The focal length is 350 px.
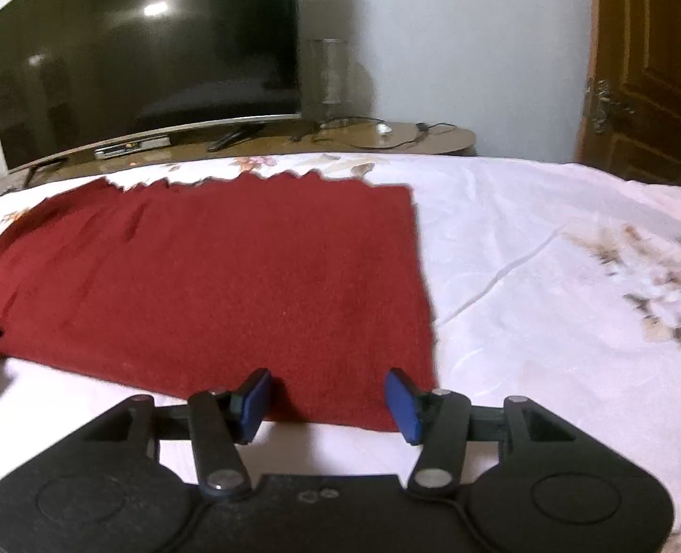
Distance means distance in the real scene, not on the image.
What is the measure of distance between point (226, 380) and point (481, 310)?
0.157 meters

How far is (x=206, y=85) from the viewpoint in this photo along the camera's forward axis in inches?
31.27

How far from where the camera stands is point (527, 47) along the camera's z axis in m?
0.872

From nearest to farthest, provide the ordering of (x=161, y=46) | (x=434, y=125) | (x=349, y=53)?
(x=161, y=46)
(x=349, y=53)
(x=434, y=125)

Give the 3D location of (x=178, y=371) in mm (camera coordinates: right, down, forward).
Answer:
(-76, 44, 148)

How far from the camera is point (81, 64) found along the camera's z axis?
0.698m

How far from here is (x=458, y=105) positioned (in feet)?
3.381

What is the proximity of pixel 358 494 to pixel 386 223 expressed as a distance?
23.3cm

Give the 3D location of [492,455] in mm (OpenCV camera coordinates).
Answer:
(64, 74, 124)

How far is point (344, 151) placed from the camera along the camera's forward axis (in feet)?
2.556

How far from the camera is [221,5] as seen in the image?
66.1 centimetres

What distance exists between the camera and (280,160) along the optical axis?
0.456 m

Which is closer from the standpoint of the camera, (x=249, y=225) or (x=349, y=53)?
(x=249, y=225)

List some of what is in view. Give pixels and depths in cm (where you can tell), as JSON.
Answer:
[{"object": "brown wooden door", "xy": [651, 68]}, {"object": "low wooden TV stand", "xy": [387, 137], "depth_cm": 88.0}, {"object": "white sheet", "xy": [553, 267], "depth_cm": 25.4}, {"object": "garment", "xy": [226, 287], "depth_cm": 21.1}]

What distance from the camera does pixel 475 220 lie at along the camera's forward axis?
0.314m

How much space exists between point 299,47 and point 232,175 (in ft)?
1.831

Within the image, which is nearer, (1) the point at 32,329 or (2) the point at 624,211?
(1) the point at 32,329

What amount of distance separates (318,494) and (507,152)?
1307mm
